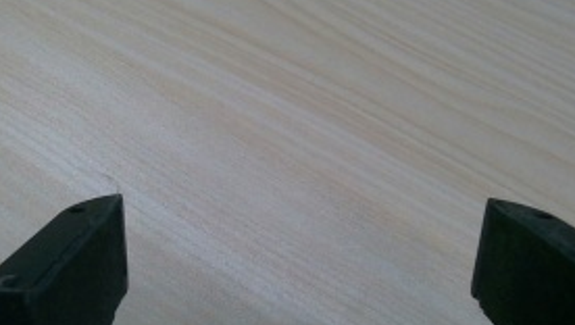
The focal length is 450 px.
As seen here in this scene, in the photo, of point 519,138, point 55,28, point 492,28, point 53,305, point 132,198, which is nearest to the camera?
point 53,305

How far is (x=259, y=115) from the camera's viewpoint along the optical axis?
16.5cm

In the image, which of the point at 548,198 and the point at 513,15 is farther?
the point at 513,15

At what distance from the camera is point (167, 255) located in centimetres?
12.9

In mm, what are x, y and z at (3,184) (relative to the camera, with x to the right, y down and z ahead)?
(-84, 6, 127)

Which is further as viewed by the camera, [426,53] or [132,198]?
[426,53]

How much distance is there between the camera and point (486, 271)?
0.320ft

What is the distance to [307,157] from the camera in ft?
0.527

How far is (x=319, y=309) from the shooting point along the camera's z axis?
0.432ft

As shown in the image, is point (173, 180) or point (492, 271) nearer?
point (492, 271)

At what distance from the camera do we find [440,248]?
0.154 meters

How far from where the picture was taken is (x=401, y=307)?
0.455 ft

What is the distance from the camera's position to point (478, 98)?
0.660 feet

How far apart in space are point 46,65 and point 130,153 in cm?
4.6

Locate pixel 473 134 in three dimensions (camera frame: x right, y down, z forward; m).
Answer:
(0.075, -0.011, 0.189)

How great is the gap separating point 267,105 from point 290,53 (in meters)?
0.031

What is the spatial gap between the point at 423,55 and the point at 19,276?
0.188 meters

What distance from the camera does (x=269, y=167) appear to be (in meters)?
0.154

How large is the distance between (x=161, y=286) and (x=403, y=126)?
4.34 inches

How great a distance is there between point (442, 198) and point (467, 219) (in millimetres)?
11

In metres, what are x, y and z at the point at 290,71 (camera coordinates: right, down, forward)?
(0.001, -0.036, 0.181)

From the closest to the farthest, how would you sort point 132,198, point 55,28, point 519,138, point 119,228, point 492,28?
point 119,228 → point 132,198 → point 55,28 → point 519,138 → point 492,28

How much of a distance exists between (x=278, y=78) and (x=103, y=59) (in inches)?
2.56
